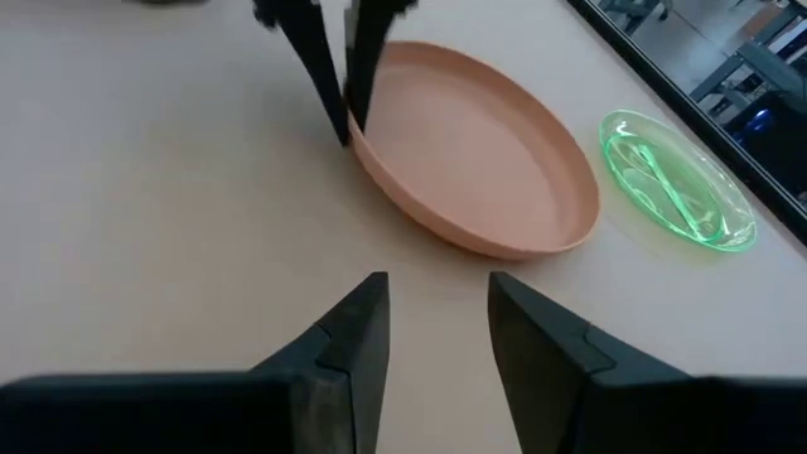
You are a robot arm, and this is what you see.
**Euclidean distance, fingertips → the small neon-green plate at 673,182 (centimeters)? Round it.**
About 35 centimeters from the small neon-green plate at 673,182.

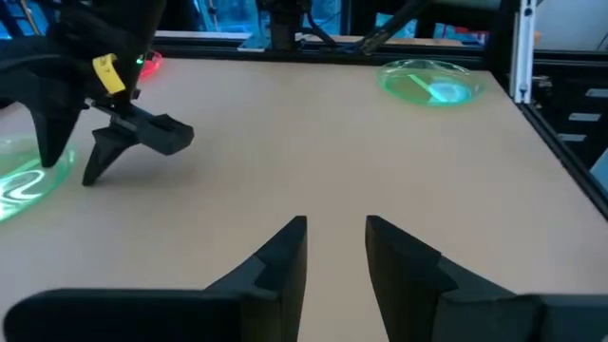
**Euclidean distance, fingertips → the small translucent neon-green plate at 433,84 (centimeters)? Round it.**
About 43 centimeters from the small translucent neon-green plate at 433,84.

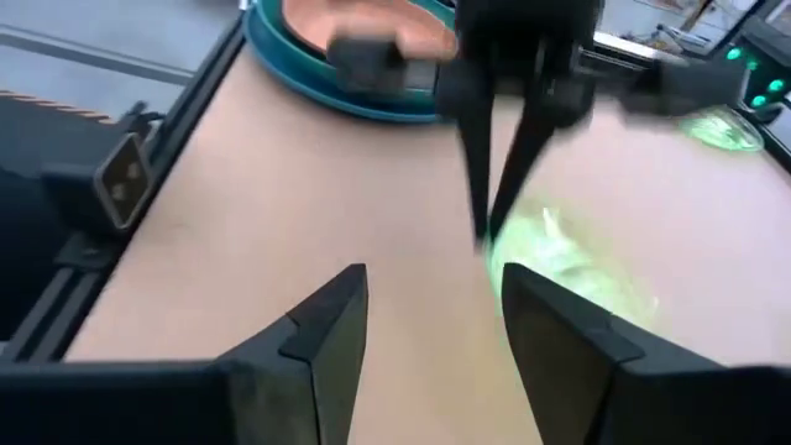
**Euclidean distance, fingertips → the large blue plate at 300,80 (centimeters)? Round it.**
About 30 centimeters from the large blue plate at 300,80.

